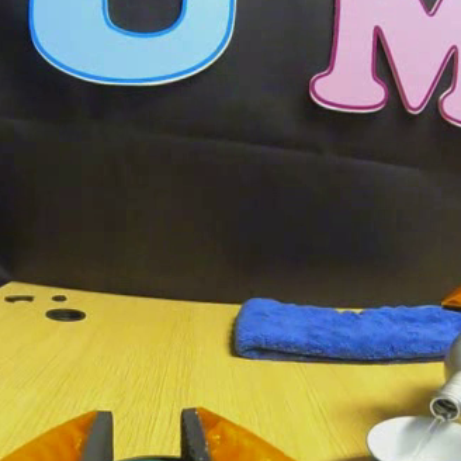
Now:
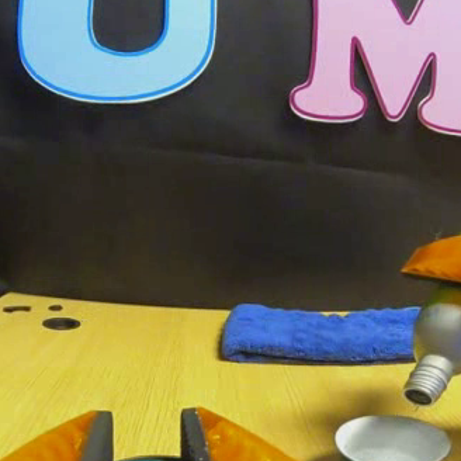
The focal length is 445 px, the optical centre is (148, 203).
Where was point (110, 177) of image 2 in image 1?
[121, 163]
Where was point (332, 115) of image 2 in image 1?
[352, 105]
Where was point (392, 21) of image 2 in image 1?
[415, 12]
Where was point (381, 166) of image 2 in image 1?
[400, 159]
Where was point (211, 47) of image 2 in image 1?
[230, 30]
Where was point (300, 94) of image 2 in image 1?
[320, 82]
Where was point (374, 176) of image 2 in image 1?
[393, 169]
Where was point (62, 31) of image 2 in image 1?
[76, 10]
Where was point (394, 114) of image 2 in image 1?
[415, 106]
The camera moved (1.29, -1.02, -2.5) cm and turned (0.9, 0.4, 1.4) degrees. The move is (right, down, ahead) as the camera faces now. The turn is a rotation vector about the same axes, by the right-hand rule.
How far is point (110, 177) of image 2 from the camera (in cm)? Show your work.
In image 1: (121, 163)
Lens distortion: too large to triangulate
Depth by eye ≈ 64.7 cm
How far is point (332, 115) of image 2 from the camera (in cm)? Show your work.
In image 1: (352, 105)
Lens distortion: too large to triangulate
Depth by eye ≈ 60.0 cm
